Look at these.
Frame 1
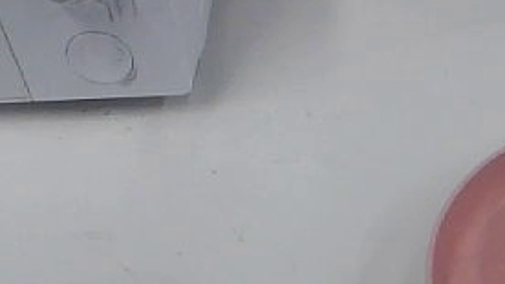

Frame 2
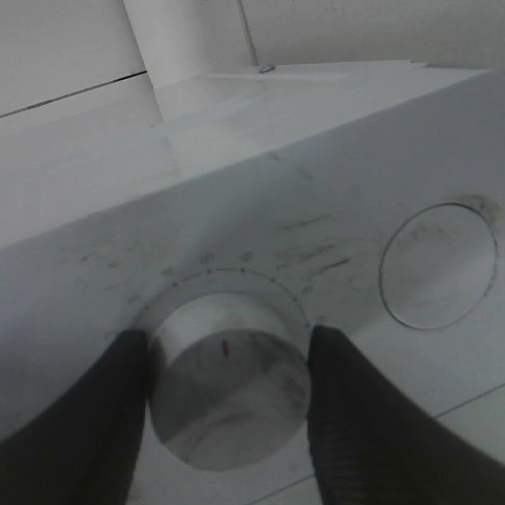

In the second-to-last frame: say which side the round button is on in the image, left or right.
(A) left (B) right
(A) left
